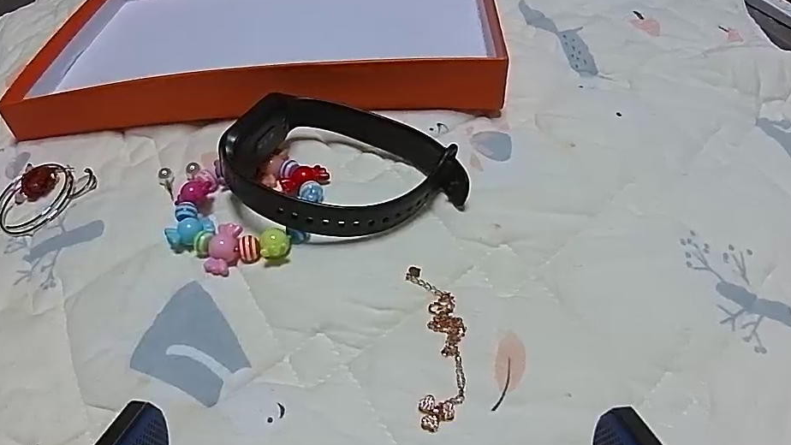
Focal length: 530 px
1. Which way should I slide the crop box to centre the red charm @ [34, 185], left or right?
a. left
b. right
a. left
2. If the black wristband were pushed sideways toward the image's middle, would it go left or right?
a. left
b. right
b. right
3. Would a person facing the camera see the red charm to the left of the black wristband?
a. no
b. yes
a. no
